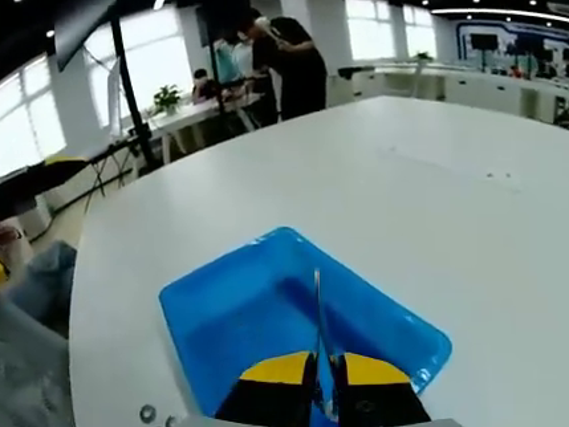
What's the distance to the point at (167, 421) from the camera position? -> 5.9 inches
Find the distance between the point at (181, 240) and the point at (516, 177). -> 20.2 inches
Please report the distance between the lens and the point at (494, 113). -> 26.5 inches
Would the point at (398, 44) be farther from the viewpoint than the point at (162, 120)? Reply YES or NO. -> YES
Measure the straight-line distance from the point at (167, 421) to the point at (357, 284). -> 6.7 inches
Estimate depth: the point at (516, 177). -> 12.9 inches
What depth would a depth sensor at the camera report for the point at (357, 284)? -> 6.5 inches
